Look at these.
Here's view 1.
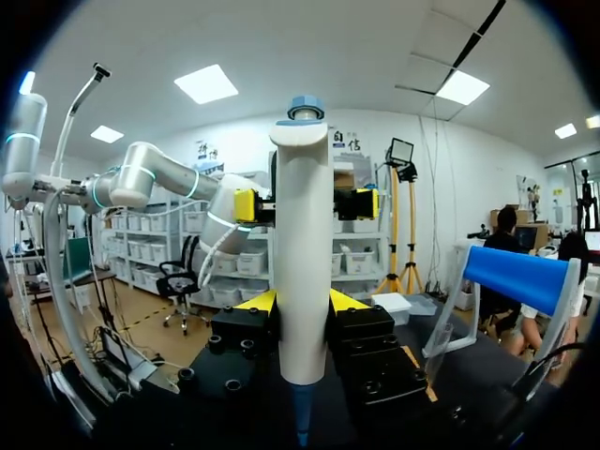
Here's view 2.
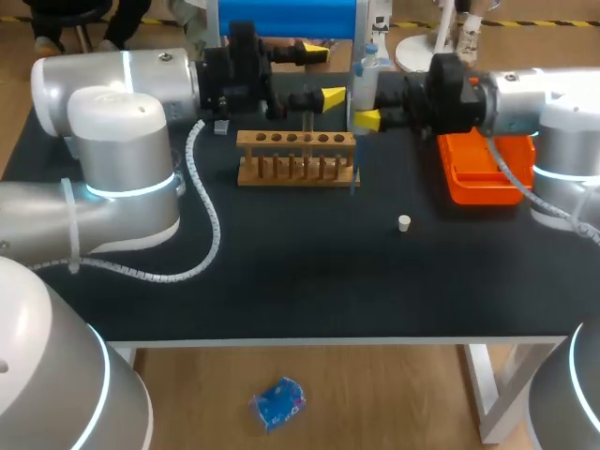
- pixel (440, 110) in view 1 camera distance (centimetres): 206
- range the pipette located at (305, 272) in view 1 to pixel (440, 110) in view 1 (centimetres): 323
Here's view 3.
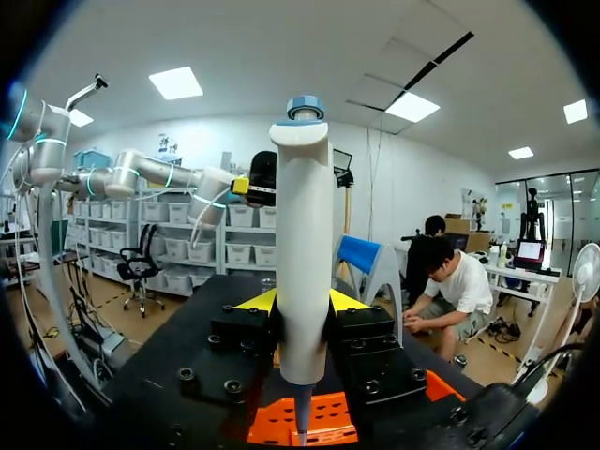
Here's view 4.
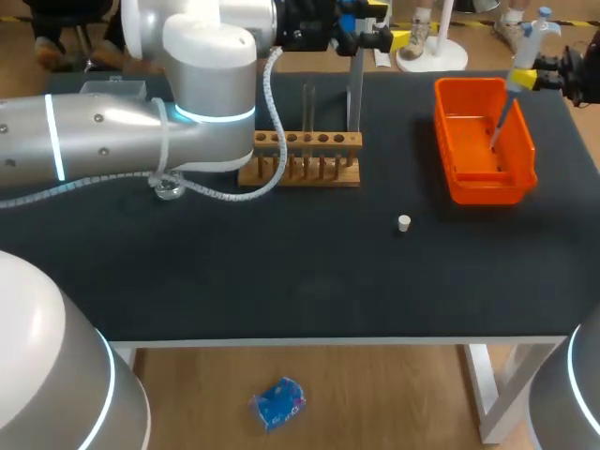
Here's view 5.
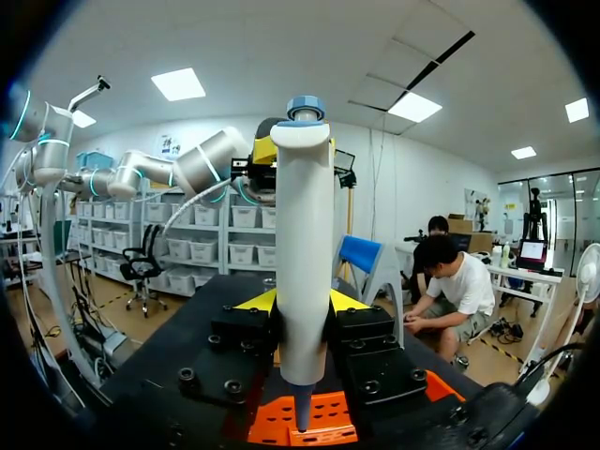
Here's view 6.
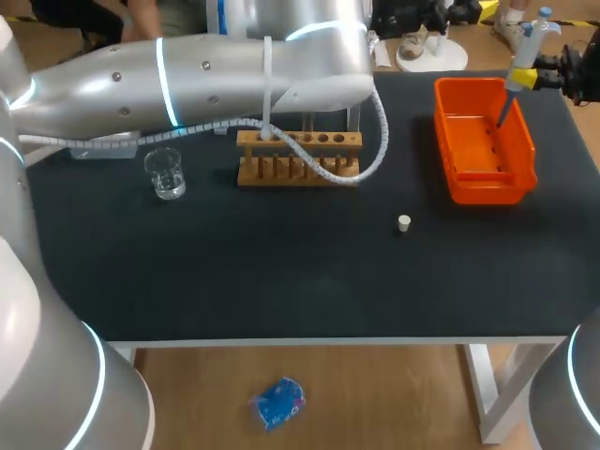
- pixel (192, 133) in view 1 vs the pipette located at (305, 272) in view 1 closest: pipette located at (305, 272) in view 1
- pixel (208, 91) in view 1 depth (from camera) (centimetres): 179
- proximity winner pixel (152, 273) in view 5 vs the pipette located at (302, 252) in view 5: pipette located at (302, 252) in view 5
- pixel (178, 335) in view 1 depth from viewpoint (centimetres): 135
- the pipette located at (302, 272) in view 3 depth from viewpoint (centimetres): 8
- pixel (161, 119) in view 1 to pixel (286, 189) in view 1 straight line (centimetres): 341
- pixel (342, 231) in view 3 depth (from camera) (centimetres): 275
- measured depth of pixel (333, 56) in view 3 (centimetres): 142
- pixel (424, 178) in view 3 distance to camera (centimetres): 309
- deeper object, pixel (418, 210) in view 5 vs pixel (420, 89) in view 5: pixel (418, 210) in view 5
